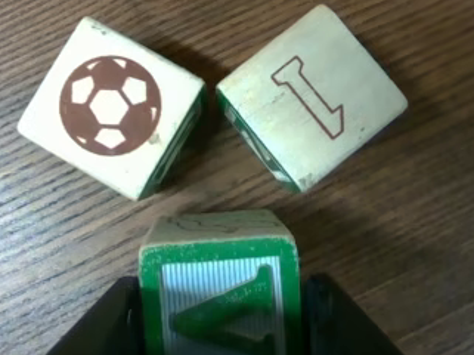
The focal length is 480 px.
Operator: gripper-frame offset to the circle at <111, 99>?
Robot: 2.3 centimeters left, 3.4 centimeters up and 2.4 centimeters forward
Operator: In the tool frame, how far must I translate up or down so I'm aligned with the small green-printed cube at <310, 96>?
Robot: 3.4 centimeters up
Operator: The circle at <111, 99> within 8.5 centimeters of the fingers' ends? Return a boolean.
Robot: true
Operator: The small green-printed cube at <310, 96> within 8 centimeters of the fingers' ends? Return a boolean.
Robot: true
